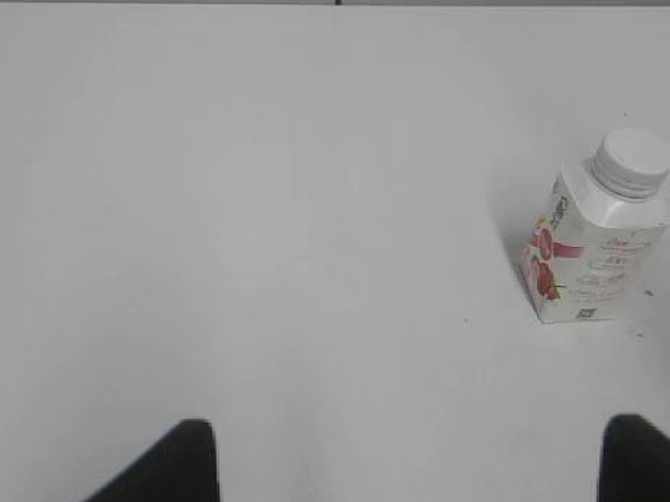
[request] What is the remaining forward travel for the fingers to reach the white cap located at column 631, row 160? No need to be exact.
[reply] around 24 cm
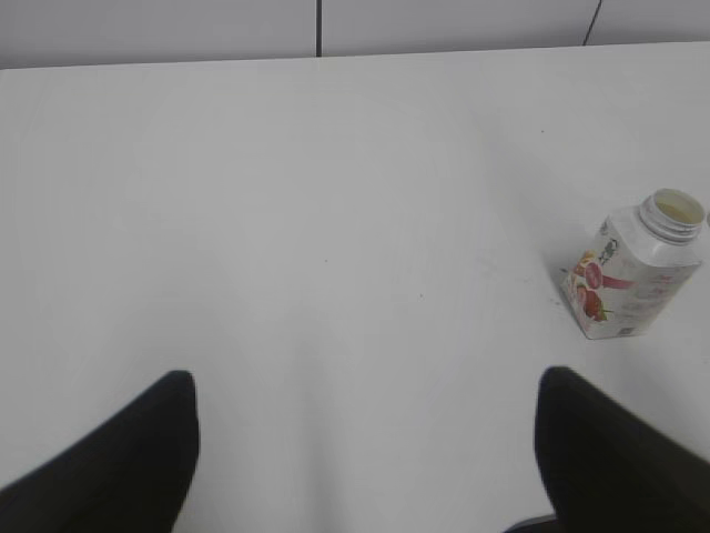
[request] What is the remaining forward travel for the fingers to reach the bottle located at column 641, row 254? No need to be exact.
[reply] around 21 cm
